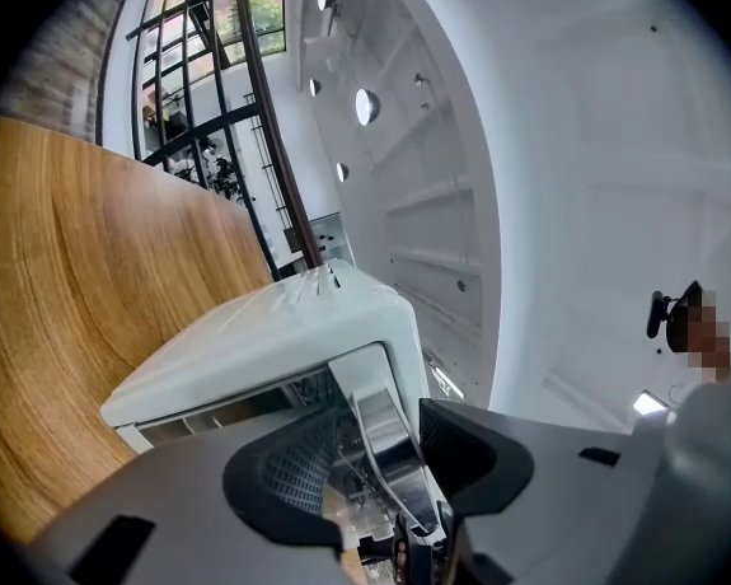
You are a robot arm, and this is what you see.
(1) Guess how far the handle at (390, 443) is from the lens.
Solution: 74 mm
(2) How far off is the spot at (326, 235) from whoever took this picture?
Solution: 6127 mm
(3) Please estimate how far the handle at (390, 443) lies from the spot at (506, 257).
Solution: 1610 mm
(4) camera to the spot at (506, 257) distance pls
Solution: 1242 mm
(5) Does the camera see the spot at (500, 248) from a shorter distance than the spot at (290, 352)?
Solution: no
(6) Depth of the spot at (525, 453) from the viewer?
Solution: 32 mm
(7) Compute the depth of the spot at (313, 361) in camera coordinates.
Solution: 106 mm
